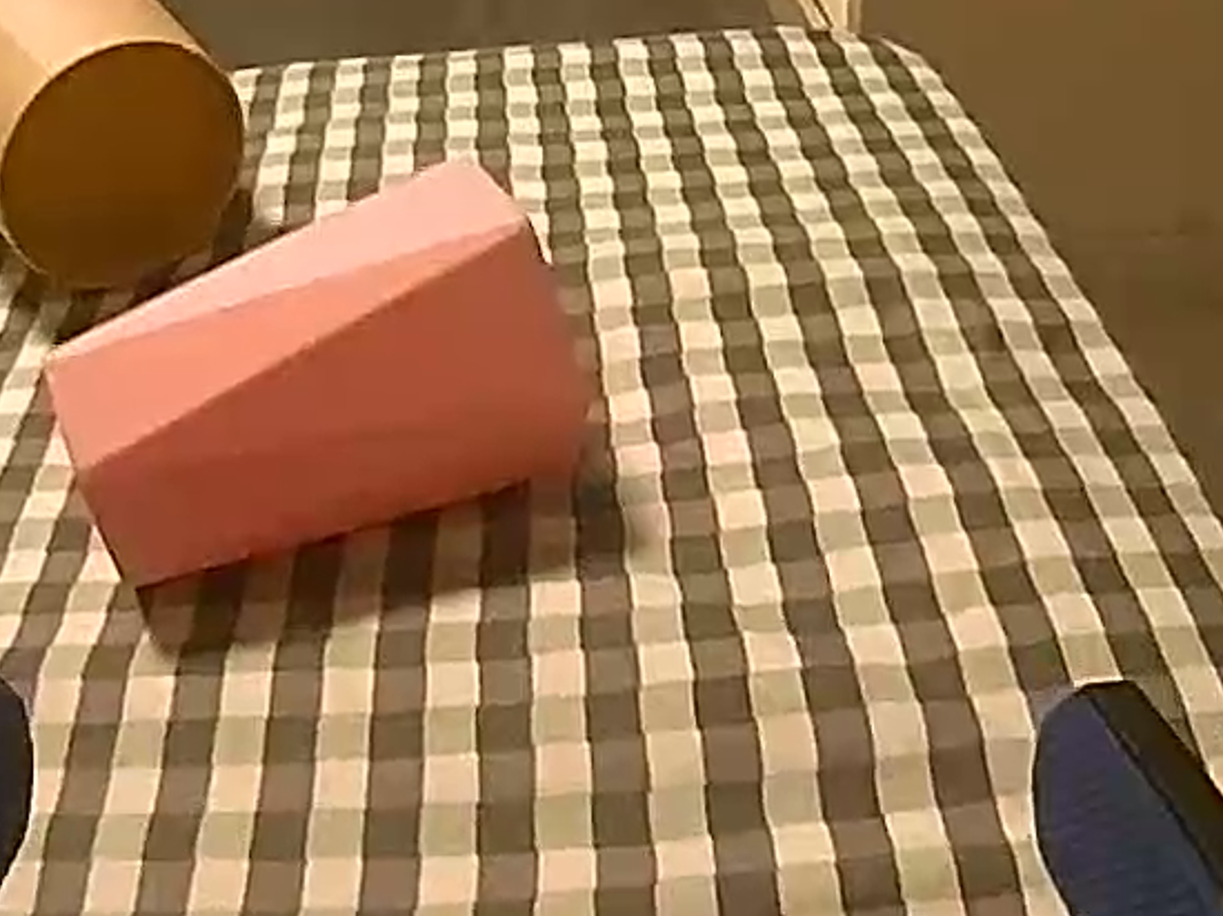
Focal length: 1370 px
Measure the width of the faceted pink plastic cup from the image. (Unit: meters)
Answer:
0.058
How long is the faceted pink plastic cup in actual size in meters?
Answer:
0.096
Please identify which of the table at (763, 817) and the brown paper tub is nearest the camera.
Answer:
table
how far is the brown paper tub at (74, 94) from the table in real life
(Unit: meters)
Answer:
0.237
